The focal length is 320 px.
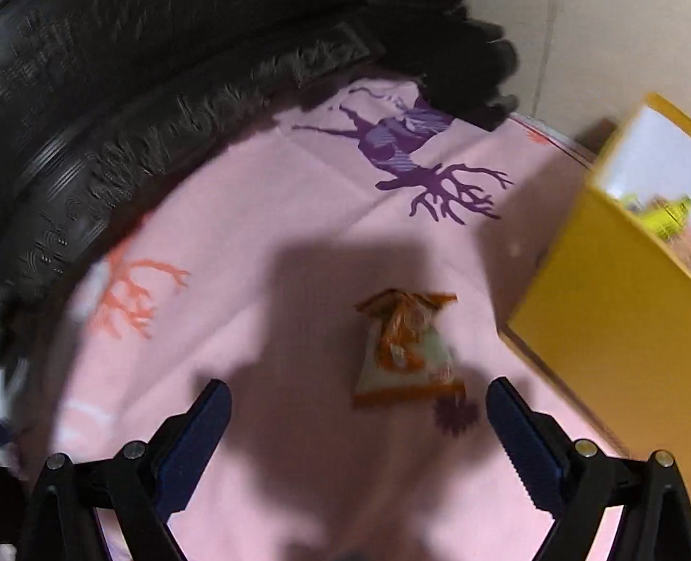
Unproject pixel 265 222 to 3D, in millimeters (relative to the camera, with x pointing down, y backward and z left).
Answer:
(-47, -251, 65)

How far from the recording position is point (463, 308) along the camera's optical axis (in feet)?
0.619

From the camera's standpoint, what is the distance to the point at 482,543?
11.4 cm

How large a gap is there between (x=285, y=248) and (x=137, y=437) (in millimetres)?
176

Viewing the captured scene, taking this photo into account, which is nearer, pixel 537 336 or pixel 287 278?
pixel 537 336

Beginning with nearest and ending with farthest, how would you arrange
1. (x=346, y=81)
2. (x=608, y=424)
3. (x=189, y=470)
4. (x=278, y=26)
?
1. (x=189, y=470)
2. (x=608, y=424)
3. (x=278, y=26)
4. (x=346, y=81)

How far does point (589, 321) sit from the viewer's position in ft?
0.336

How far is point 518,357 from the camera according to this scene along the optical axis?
166 millimetres

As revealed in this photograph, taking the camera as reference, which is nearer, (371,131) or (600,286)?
(600,286)

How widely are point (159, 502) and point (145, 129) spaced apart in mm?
274

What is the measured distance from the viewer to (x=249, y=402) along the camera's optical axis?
0.175 meters

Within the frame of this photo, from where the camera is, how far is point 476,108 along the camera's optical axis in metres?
0.283

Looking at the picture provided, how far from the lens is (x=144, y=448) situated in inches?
2.54

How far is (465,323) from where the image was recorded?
0.183 m

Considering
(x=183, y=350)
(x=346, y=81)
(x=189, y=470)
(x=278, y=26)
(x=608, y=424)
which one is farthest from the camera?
(x=346, y=81)

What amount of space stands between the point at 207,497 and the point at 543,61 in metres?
0.488

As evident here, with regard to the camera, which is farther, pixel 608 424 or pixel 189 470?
pixel 608 424

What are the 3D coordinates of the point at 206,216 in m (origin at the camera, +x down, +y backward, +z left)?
(-0.057, -0.262, 0.123)

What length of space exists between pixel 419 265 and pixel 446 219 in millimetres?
48

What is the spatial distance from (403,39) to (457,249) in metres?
0.257

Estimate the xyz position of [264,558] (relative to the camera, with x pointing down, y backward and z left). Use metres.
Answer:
(0.151, -0.123, 0.047)

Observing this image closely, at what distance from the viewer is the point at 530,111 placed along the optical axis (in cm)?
30.4

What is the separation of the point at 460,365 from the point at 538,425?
98 millimetres
